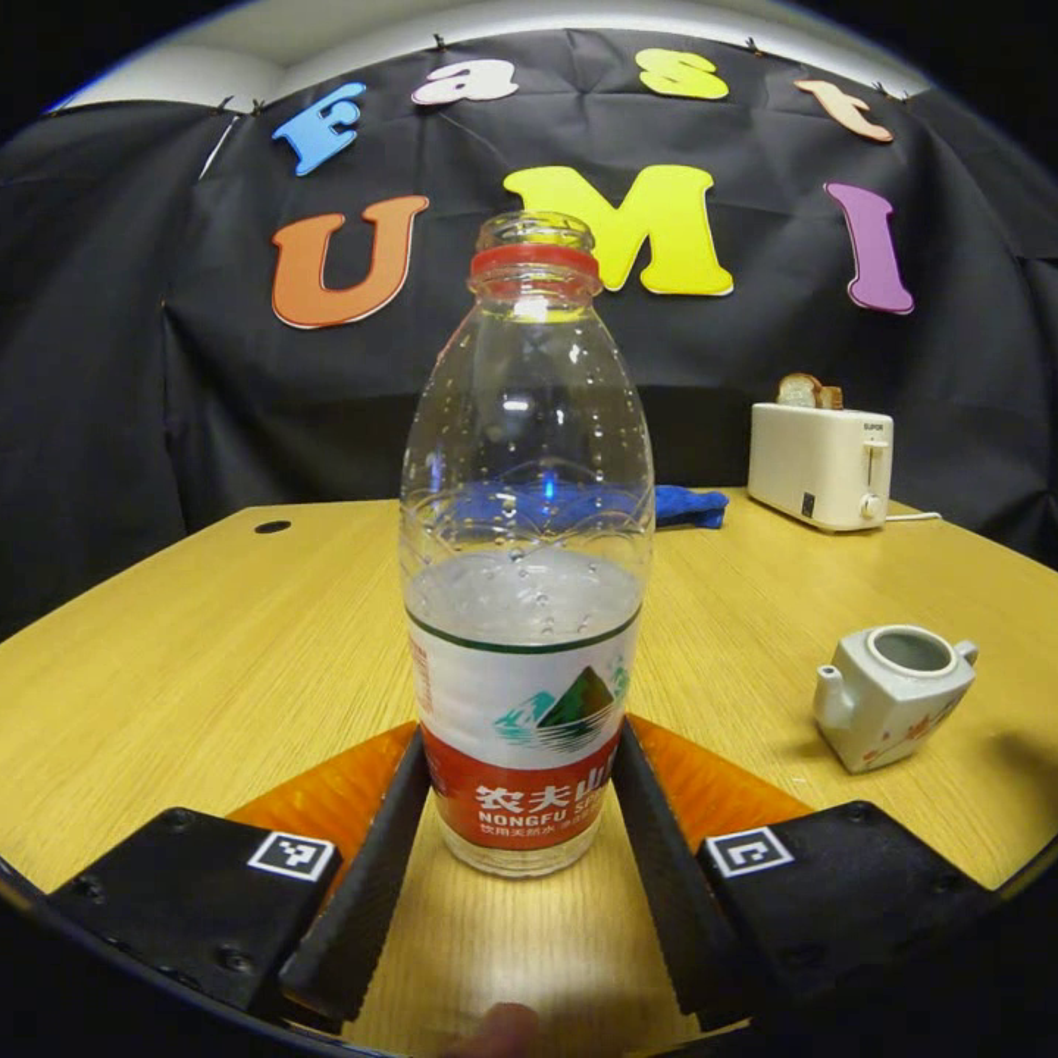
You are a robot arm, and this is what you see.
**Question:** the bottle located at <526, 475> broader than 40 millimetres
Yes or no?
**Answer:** yes

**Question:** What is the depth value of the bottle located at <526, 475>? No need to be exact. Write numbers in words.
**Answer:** eighty-eight millimetres

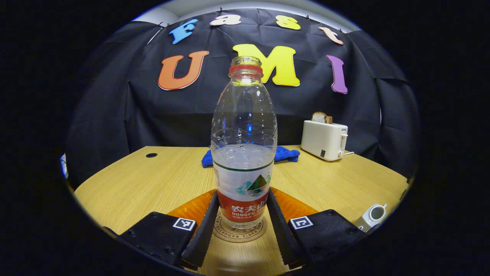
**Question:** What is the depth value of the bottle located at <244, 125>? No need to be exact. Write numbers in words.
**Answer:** eighty-eight millimetres

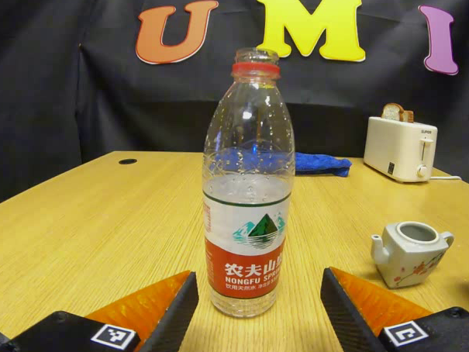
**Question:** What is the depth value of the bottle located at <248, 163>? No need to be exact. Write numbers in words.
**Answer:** one hundred thirty-six millimetres

